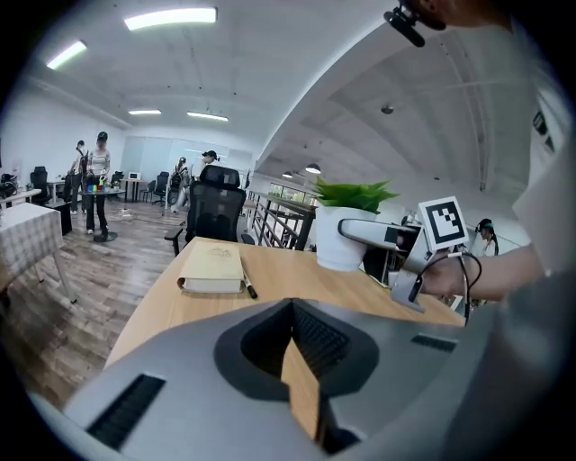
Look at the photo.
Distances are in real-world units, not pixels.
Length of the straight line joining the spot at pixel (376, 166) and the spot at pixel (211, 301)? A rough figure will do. 6.7m.
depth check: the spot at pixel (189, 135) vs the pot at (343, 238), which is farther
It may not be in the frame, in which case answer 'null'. The spot at pixel (189, 135).
